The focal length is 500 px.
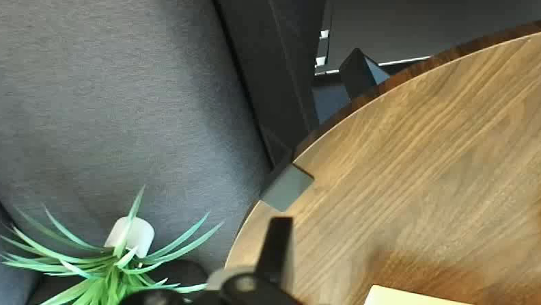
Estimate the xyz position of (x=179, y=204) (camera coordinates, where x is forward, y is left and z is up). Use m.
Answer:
(1.277, 0.223, -0.129)

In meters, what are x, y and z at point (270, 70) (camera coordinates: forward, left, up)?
(1.371, -0.002, 0.220)

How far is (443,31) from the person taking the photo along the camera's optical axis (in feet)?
2.950

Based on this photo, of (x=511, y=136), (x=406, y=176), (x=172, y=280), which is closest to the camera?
(x=511, y=136)

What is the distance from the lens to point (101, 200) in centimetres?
130.1

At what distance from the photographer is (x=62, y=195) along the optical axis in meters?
1.309

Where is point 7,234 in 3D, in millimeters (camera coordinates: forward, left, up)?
(1361, 661, -211)

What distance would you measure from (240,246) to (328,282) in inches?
3.83

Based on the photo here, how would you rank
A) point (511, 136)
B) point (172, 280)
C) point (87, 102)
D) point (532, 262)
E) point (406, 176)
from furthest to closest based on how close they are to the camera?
1. point (172, 280)
2. point (87, 102)
3. point (532, 262)
4. point (406, 176)
5. point (511, 136)

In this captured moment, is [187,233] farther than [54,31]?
Yes

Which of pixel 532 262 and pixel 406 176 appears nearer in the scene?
pixel 406 176

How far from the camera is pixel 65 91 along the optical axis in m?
1.154

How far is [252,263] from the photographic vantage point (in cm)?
49.6

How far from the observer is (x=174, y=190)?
4.120ft

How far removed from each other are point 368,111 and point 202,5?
798 mm

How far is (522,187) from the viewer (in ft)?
1.353

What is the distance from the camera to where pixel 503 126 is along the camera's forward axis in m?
0.385

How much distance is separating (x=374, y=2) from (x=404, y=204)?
0.784 meters

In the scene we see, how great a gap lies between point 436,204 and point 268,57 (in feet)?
3.210

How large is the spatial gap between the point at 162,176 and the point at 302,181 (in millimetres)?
850

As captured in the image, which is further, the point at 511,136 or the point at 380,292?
the point at 380,292

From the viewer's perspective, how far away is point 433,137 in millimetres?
399

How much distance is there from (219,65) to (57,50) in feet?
1.067
